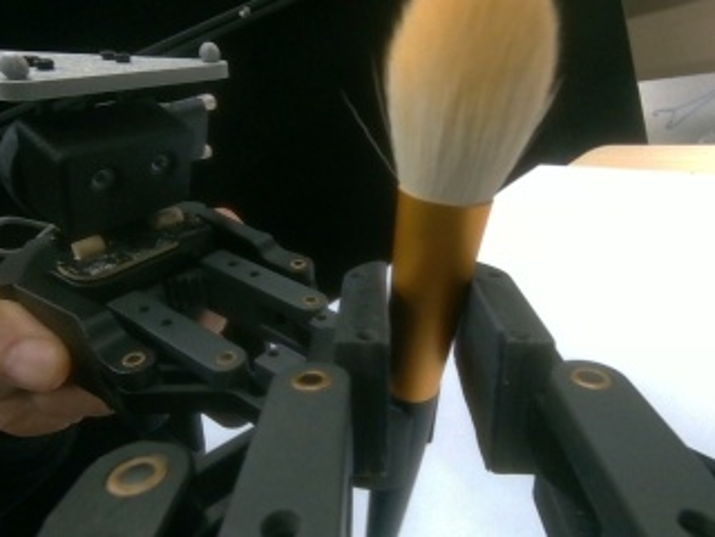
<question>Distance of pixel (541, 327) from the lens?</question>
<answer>About 0.08 m.</answer>
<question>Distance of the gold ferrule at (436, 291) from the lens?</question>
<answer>About 0.09 m.</answer>
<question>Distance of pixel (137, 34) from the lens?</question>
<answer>About 1.05 m.</answer>
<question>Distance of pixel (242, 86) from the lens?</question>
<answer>About 1.07 m.</answer>
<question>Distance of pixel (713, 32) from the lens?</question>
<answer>About 1.44 m.</answer>
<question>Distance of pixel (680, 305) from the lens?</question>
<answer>About 0.30 m.</answer>
